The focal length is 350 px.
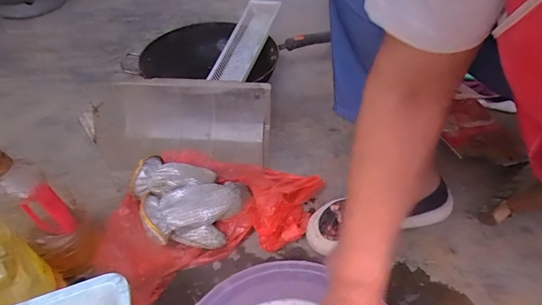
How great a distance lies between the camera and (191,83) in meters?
0.745

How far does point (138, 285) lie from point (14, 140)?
20.54 inches

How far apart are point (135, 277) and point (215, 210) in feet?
0.521

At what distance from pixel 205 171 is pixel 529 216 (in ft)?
1.959

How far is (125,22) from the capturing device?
3.840ft

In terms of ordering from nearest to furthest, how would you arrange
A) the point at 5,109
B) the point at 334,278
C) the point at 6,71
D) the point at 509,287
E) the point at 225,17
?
the point at 334,278 → the point at 509,287 → the point at 5,109 → the point at 6,71 → the point at 225,17

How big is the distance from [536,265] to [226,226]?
51.5 cm

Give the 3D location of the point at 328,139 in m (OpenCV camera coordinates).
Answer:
(0.131, -0.030, 0.800)

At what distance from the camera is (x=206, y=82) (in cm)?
74.2

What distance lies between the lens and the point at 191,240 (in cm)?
59.2

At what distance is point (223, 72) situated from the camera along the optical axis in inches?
35.76

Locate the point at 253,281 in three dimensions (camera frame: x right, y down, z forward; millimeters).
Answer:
(-24, 171, 464)

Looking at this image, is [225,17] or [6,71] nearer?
[6,71]

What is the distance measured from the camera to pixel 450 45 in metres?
0.252

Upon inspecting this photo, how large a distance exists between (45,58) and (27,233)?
0.758 meters

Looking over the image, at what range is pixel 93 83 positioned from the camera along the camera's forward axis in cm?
96.3

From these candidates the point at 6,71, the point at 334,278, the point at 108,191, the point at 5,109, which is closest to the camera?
the point at 334,278

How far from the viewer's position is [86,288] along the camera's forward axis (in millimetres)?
407

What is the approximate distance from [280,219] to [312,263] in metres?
0.140

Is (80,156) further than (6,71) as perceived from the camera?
No

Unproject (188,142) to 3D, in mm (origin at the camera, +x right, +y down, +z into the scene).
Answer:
(-174, -22, 742)

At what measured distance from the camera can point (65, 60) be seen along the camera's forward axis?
1005 mm

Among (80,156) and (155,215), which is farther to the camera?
(80,156)
